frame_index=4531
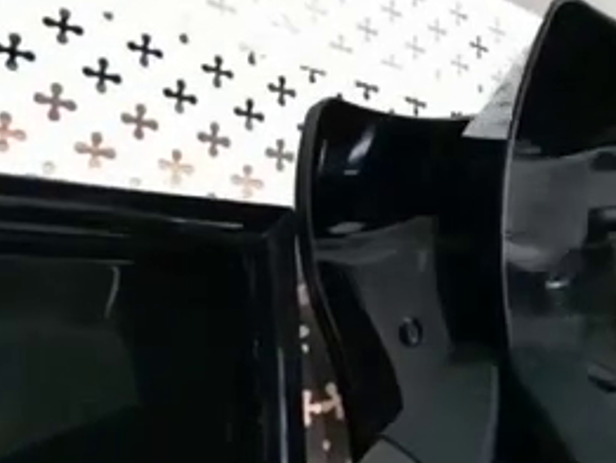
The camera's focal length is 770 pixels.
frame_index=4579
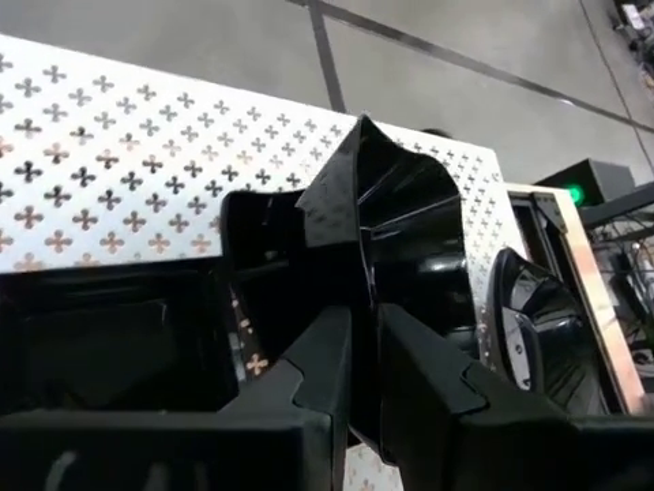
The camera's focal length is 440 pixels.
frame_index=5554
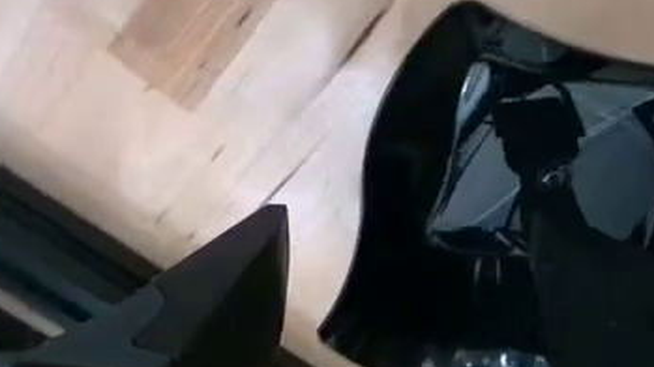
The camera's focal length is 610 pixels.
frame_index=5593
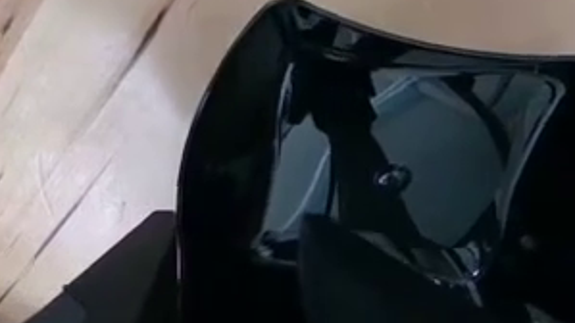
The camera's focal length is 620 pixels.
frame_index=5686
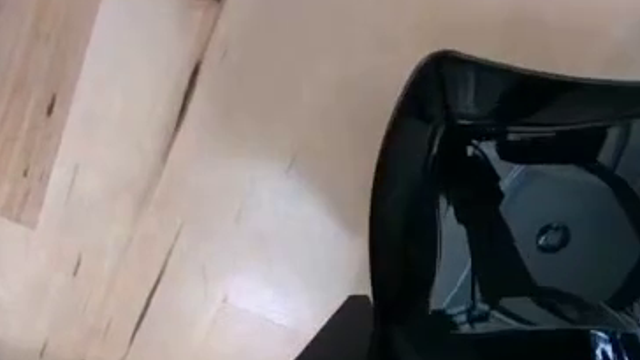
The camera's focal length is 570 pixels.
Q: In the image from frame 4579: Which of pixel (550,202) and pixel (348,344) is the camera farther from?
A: Pixel (550,202)
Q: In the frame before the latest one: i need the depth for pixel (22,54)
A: 0.132 meters
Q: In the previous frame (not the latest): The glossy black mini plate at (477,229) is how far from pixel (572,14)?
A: 0.051 meters
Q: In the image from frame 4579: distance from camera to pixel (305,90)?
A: 1.641 meters
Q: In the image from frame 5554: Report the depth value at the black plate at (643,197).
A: 0.137 meters
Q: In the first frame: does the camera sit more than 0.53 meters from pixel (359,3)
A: No
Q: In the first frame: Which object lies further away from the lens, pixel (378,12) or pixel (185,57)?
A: Pixel (378,12)
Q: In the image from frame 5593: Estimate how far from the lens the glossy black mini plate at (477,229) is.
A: 0.128 meters
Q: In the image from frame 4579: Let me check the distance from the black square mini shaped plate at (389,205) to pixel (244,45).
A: 1.590 meters
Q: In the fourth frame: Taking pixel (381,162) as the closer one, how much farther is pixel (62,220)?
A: 0.034 meters
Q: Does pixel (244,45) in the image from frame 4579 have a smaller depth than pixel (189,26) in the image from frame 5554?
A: No
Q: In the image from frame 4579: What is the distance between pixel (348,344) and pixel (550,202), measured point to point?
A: 0.668 meters
